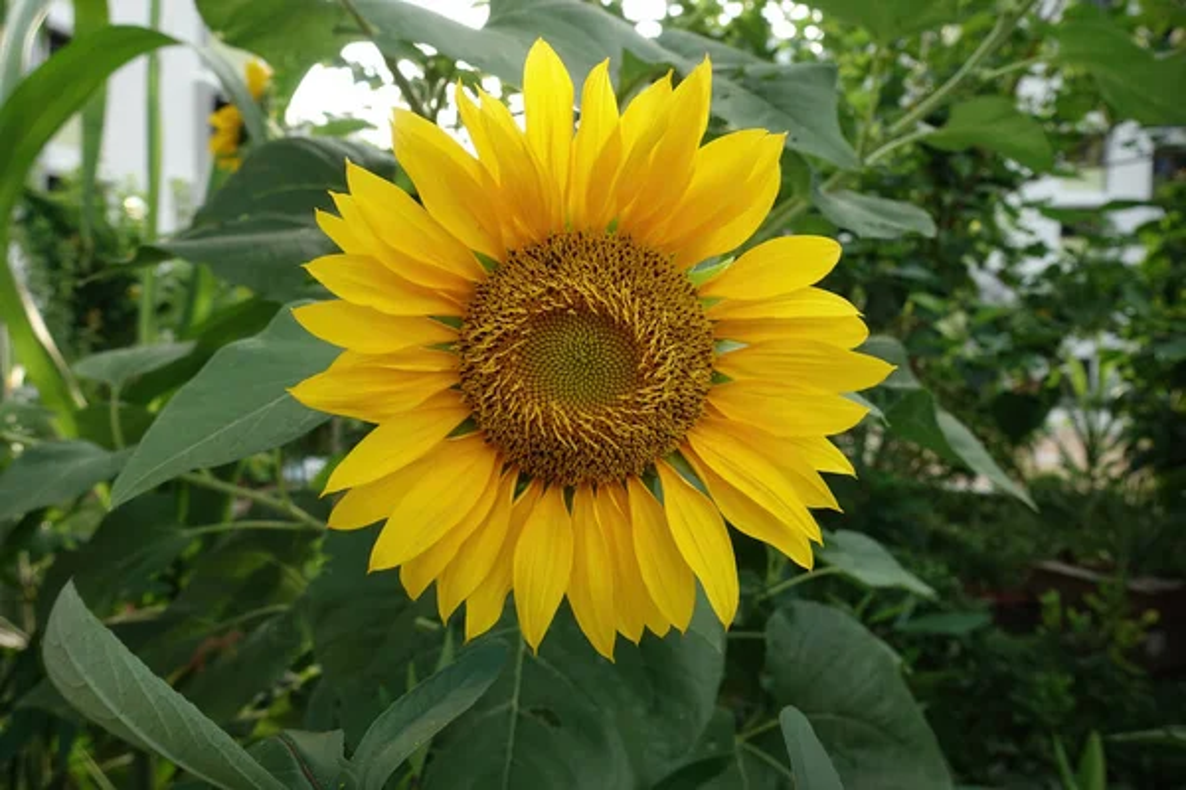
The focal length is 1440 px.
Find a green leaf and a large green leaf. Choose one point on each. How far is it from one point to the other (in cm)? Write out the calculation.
Green leaf: at (273, 214), depth ≈ 56.3 cm
Large green leaf: at (584, 715), depth ≈ 46.6 cm
Gap across the image ≈ 21.3 cm
Depth gap = 56.3 - 46.6 = 9.7 cm
Straight-line distance = √(gap across the image² + depth gap²) = √(21.3² + 9.7²) = 23.4 cm
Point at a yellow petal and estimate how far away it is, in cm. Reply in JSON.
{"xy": [805, 366], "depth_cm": 43.0}
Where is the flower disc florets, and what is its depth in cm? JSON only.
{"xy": [586, 358], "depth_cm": 46.8}
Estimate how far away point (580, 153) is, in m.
0.418
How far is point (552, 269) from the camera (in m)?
0.447
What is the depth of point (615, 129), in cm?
41.1
